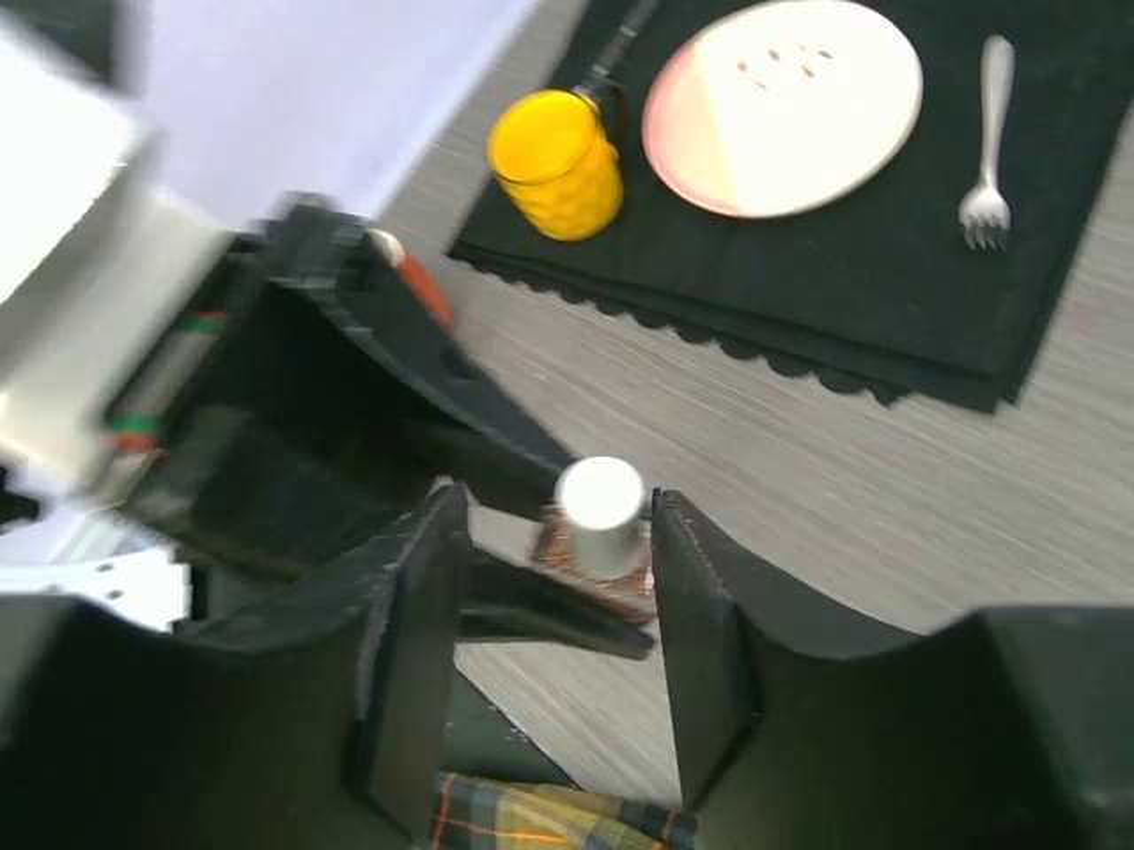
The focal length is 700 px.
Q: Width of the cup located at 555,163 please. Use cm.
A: 9.3 cm
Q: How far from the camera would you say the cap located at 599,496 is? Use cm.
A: 13.5 cm
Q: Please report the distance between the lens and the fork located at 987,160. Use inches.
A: 18.8 in
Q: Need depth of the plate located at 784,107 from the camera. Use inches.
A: 21.7 in
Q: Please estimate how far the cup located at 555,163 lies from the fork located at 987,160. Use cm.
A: 30.5 cm
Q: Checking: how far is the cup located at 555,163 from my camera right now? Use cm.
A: 52.3 cm
